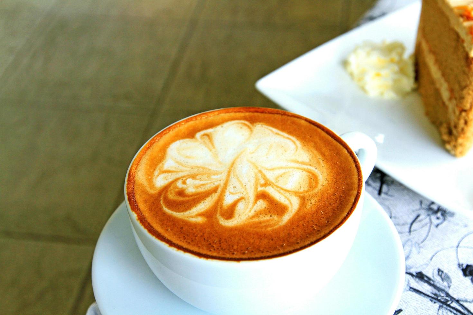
1. please estimate depth for the coffee cup handle
Report lengths in cm. Answer in a sentence.
Looking through the camera, the coffee cup handle is about 30.8 centimeters away.
2. Estimate depth: the spot at pixel (422, 196). Report lengths in cm. Answer in a sentence.
The spot at pixel (422, 196) is at a depth of 35.4 centimeters.
3. Report the point-to-point distance between the coffee cup handle at (362, 150) and the spot at pixel (422, 196). Report lengths in cm. Answer in a sentence.
The spot at pixel (422, 196) lies at a distance from the coffee cup handle at (362, 150) of about 6.4 centimeters.
4. How far from the camera would you say the spot at pixel (265, 153) is? Report lengths in cm. Answer in a sentence.
The depth of the spot at pixel (265, 153) is 30.4 centimeters.
5. Camera distance of the spot at pixel (345, 157)? Report lengths in cm. Answer in a sentence.
The spot at pixel (345, 157) appears at a camera distance of 29.4 centimeters.
6. What's the distance from my viewpoint to the spot at pixel (205, 121)? Report lengths in cm. Answer in a sentence.
The spot at pixel (205, 121) appears at a camera distance of 32.0 centimeters.
